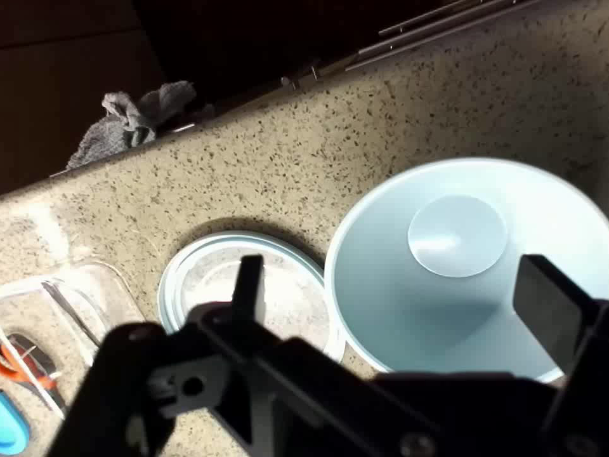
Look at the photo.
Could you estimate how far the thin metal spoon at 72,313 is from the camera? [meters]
0.511 meters
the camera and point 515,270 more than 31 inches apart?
no
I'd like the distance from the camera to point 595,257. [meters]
0.290 meters
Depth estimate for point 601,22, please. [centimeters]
29.2 centimeters
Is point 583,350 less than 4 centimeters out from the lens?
no
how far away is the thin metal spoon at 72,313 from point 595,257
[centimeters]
49.5 centimeters
